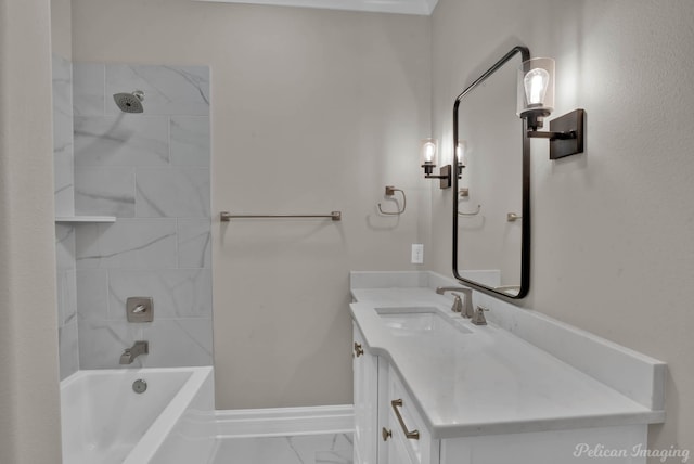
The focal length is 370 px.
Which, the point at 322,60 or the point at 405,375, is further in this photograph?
the point at 322,60

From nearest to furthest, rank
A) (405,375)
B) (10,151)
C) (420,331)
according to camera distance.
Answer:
(10,151) → (405,375) → (420,331)

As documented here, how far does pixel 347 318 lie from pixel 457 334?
3.27ft

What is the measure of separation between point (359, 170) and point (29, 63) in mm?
1725

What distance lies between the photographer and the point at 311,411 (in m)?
2.21

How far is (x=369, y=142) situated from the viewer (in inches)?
88.1

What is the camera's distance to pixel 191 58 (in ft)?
6.95

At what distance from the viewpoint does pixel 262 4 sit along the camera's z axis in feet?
7.06

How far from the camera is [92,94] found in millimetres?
2068

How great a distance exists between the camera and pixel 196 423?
1.82 meters

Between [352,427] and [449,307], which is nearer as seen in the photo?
[449,307]

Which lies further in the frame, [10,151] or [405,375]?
[405,375]

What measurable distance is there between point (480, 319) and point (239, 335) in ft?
4.59

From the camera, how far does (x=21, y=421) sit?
0.59 m

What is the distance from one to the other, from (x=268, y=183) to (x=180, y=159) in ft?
1.66

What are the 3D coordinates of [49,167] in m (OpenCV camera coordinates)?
(-0.54, -0.12, 0.67)

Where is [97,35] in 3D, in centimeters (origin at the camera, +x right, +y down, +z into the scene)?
(-139, -110, 206)

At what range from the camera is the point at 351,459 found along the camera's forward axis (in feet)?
6.48

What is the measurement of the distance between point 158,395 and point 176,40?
2.01m

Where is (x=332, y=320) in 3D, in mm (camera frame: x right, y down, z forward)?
(-88, 534, 2242)

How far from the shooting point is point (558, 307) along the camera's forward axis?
114 centimetres

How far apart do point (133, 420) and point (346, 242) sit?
1.54 m

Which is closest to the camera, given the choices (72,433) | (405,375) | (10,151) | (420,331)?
(10,151)
